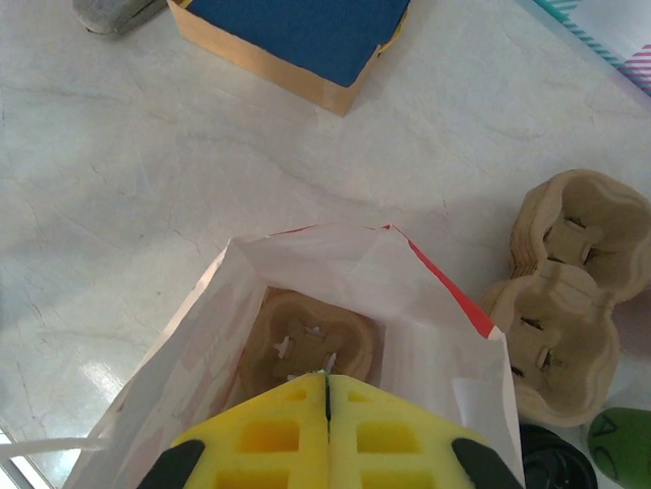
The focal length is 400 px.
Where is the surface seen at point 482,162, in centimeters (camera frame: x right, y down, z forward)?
(17.6, -9.1, 43.3)

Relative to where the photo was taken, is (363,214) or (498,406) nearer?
(498,406)

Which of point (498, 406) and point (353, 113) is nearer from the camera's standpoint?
point (498, 406)

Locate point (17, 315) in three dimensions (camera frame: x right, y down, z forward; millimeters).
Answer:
(-289, 66, 378)

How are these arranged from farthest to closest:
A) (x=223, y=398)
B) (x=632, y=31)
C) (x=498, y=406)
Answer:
(x=632, y=31) > (x=223, y=398) > (x=498, y=406)

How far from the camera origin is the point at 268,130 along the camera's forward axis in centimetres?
42.8

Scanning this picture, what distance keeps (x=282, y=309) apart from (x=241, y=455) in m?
0.29

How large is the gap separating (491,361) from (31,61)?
0.53 m

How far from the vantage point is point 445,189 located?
1.392 ft

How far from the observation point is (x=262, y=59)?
0.40 meters

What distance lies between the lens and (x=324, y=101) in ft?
1.38

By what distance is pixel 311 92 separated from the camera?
0.42m

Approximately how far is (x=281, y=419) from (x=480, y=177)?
0.41m

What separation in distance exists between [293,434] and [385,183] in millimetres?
374

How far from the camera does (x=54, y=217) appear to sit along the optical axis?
398 mm

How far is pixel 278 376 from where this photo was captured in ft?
1.23

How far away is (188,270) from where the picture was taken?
0.39 meters
